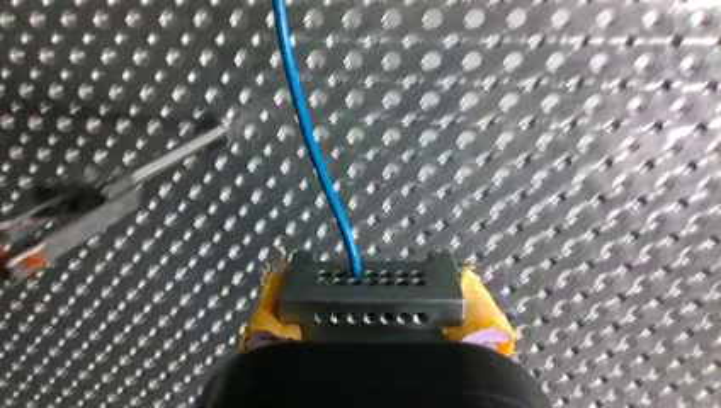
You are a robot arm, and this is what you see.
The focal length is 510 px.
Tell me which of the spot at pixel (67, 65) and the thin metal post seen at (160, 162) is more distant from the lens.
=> The spot at pixel (67, 65).
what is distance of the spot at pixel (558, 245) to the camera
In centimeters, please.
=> 28.7 cm.
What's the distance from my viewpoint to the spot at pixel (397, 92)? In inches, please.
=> 10.6 in.
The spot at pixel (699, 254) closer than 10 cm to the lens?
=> No.
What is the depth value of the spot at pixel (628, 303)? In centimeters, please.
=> 29.3 cm.
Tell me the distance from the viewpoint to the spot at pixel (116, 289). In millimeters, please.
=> 358 mm.
